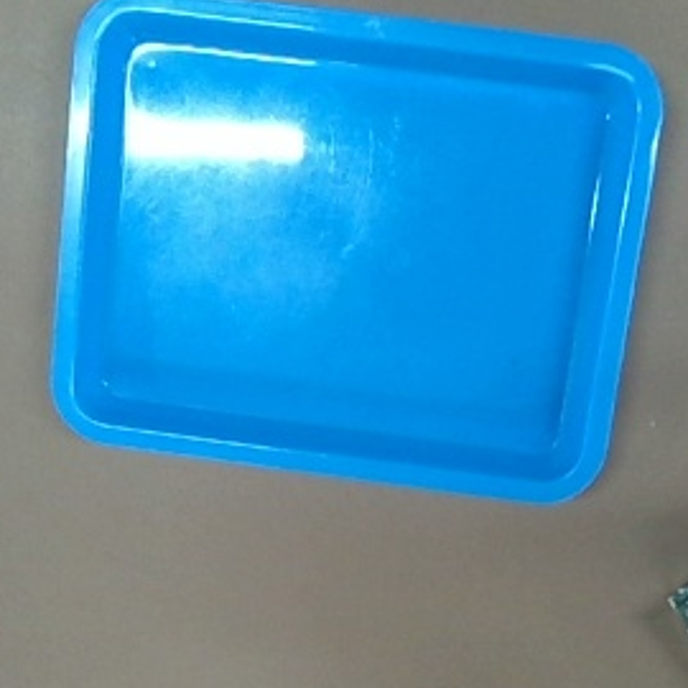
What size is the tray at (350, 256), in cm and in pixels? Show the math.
Actual span ~ 33.2 cm
Edges: (64, 208), (636, 281)
Span in pixels = sqrt((636 - 64)**2 + (281 - 208)**2) = 577 px
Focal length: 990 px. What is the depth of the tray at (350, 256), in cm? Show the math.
Depth = focal length * actual span / span in pixels = 990 * 33.2 / 577 = 57.0 cm
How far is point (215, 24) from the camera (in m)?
0.554
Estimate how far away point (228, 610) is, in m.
0.639
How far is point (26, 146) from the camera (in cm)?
59.2
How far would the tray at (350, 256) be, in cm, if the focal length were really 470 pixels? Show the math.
Depth = focal length * actual span / span in pixels = 470 * 33.2 / 577 = 27.0 cm
